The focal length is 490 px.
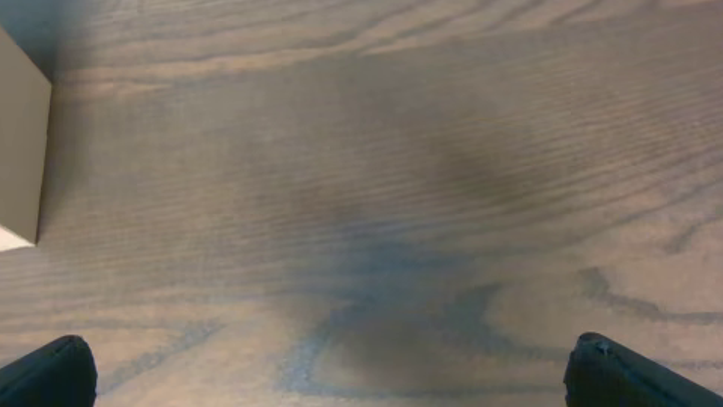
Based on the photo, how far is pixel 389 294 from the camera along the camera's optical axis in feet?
0.915

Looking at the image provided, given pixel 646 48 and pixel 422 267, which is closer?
pixel 422 267

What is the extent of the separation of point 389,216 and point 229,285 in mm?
103

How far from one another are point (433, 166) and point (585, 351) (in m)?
0.226

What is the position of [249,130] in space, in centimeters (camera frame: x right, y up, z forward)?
(-7.7, 5.0, 32.8)

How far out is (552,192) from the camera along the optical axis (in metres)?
0.305

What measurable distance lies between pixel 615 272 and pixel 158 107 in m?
0.310

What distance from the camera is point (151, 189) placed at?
0.310 metres

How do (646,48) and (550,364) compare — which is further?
(646,48)

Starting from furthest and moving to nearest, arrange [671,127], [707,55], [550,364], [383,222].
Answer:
[707,55] > [671,127] > [383,222] > [550,364]

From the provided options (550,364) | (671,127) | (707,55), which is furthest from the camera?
(707,55)

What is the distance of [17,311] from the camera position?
276 millimetres

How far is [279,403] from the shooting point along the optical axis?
25.4cm

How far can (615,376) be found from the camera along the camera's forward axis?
0.084 meters

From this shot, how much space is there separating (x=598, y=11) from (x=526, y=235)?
0.193 metres

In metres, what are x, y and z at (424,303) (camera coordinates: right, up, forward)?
(0.034, -0.056, 0.277)

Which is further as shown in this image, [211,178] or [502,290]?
[211,178]

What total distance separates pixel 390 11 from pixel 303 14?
6.7 cm

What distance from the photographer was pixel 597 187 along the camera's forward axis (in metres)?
0.306

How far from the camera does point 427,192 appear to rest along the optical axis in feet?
1.003

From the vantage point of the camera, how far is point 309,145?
1.056ft

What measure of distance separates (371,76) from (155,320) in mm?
213

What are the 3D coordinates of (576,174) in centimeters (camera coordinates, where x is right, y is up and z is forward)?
(13.1, 1.8, 31.0)
